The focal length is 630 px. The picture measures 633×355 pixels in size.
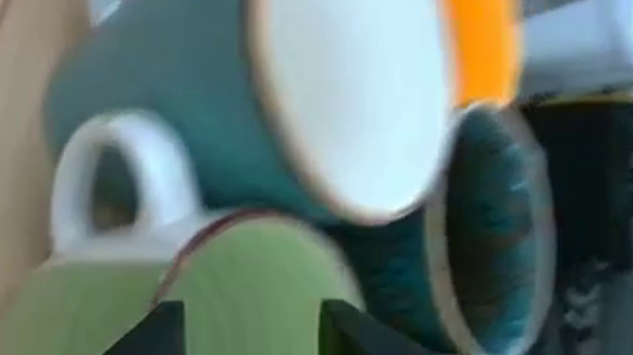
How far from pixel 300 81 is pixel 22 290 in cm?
12.3

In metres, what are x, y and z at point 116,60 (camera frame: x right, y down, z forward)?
(-0.063, -0.037, 0.190)

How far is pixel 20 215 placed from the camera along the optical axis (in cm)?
21.6

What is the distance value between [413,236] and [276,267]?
5.0 cm

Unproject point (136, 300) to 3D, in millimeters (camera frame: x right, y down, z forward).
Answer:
(-43, 29, 142)

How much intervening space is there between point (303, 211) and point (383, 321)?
0.214ft

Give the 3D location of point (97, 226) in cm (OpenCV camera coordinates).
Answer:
(-7.5, 1.7, 20.3)

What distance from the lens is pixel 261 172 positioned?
163mm

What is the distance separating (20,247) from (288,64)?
12.9cm

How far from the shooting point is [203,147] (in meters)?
0.169

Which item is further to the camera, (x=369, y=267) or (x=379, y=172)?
(x=369, y=267)

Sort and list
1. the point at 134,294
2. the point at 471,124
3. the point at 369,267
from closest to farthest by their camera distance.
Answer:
the point at 134,294
the point at 369,267
the point at 471,124

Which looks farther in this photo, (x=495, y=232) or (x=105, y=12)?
(x=495, y=232)

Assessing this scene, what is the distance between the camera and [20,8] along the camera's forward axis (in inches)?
8.75

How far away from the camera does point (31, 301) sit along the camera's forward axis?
179 mm

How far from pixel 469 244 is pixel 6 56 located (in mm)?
207

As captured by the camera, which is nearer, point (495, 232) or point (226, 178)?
point (226, 178)

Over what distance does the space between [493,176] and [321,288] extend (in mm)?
129

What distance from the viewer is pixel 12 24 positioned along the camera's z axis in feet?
0.720

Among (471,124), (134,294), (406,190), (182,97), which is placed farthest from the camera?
(471,124)

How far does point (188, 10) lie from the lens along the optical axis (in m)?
0.166

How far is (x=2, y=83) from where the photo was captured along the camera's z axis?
0.214 meters

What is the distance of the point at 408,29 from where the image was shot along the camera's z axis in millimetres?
202
